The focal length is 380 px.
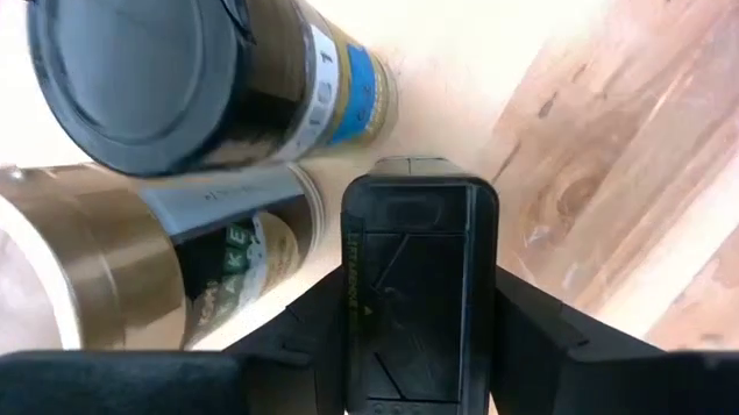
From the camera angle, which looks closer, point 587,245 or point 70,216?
point 70,216

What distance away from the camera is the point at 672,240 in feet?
0.435

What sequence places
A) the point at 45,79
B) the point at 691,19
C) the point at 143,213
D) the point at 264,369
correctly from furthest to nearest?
the point at 691,19, the point at 143,213, the point at 45,79, the point at 264,369

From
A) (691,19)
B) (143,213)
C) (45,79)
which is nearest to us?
(45,79)

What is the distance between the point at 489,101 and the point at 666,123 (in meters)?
0.059

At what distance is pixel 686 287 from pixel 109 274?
0.177 meters

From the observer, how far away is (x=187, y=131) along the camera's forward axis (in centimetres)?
5.9

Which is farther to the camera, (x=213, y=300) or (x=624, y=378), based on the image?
(x=213, y=300)

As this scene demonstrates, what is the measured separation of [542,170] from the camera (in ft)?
0.462

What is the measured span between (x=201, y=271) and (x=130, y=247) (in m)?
0.020

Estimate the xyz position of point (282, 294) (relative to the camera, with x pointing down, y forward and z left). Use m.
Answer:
(0.042, 0.183, 0.042)

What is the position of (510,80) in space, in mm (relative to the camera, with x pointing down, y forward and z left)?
(-47, 139, -52)

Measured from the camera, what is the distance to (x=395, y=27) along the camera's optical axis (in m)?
0.147

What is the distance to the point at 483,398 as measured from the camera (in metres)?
0.079

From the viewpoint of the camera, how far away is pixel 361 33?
15.1cm

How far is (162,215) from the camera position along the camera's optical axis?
3.47 inches

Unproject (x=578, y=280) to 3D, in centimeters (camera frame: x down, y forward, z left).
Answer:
(2.8, 14.4, -8.1)

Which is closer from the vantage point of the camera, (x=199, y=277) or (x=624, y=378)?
(x=624, y=378)

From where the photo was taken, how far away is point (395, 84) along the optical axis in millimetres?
150

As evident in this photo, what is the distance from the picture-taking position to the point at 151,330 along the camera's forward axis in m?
0.080

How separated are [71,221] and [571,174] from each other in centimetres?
14.8

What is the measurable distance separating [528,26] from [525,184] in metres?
0.057

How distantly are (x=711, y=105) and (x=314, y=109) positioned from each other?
132mm
